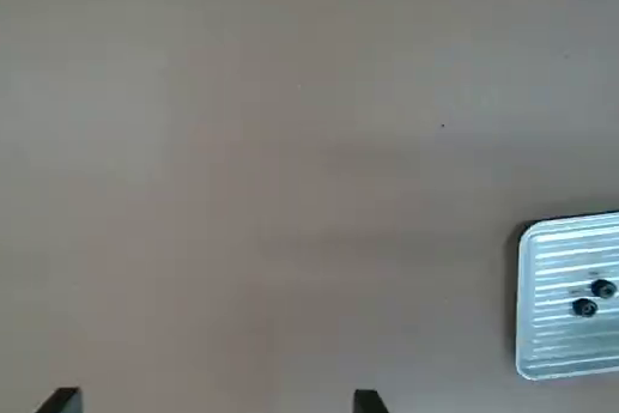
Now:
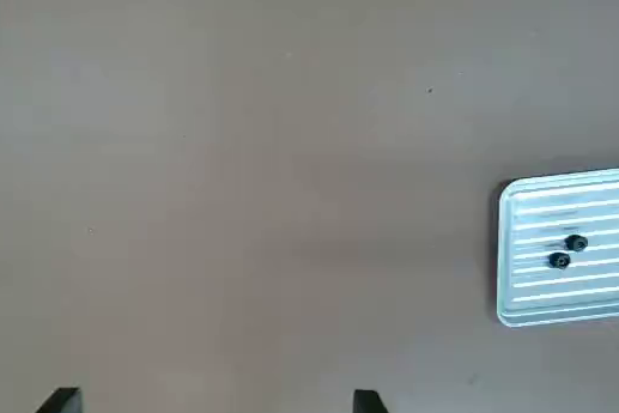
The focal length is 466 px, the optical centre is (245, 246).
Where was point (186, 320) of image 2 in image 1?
[175, 373]
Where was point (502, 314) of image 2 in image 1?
[521, 365]
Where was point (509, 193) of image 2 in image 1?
[530, 235]
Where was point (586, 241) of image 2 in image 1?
[614, 286]
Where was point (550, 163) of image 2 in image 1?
[575, 202]
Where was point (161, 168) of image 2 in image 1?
[146, 210]
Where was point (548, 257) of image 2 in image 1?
[572, 304]
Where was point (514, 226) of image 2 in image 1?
[535, 271]
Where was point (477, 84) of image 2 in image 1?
[495, 117]
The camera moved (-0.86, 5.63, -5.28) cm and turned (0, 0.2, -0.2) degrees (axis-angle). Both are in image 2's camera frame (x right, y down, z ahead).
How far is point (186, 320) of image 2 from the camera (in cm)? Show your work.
Same point in image 1: (175, 373)
Lens distortion: small
Without the rotation = (175, 373) rotated by (0, -0.2, 0.2) degrees = (173, 373)
Shift in y = 373 - 320 = 53 px
Pixels from centre = 373 - 246 = 127 px
Depth = (focal length · move down - pixels from centre · move ahead) / shift = (466 · 5.63 - 127 · (-5.28)) / 53 = (2623.58 - (-670.56)) / 53 = 3294.14 / 53 = 62.2 cm
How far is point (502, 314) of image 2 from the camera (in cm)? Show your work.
Same point in image 1: (521, 365)
Lens distortion: small
Without the rotation = (521, 365) rotated by (0, -0.2, 0.2) degrees = (518, 366)
Shift in y = 366 - 314 = 52 px
Pixels from centre = 366 - 246 = 120 px
Depth = (focal length · move down - pixels from centre · move ahead) / shift = (466 · 5.63 - 120 · (-5.28)) / 52 = (2623.58 - (-633.6)) / 52 = 3257.18 / 52 = 62.6 cm
